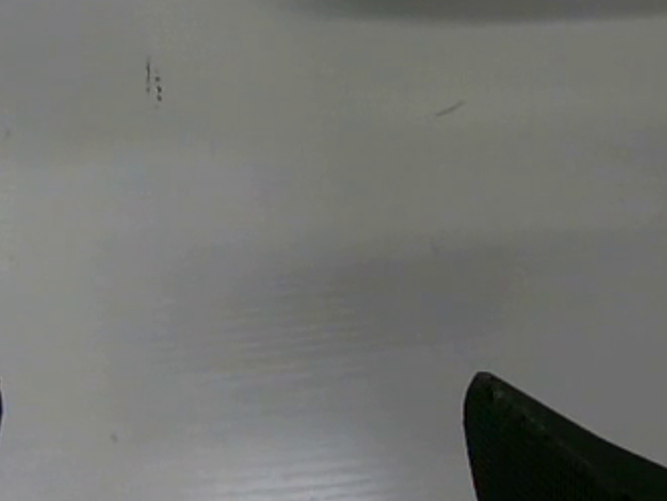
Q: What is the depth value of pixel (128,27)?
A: 11.6 inches
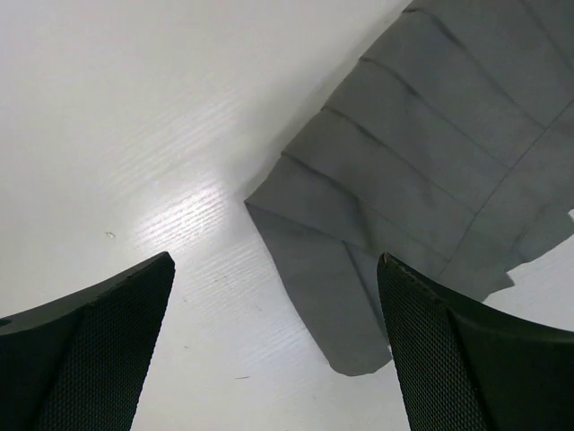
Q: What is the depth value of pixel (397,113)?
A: 10.1 inches
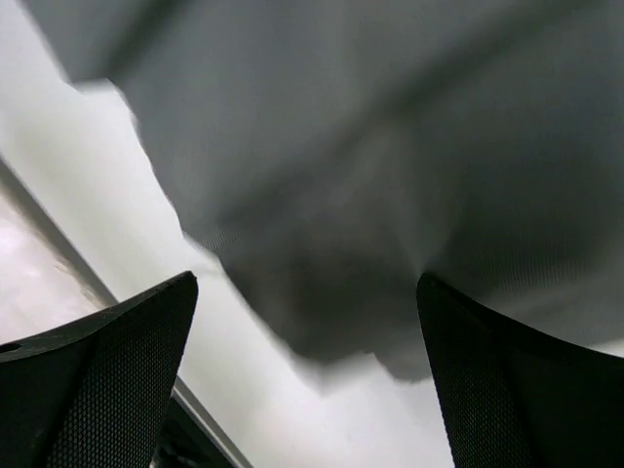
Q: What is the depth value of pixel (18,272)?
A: 10.5 inches
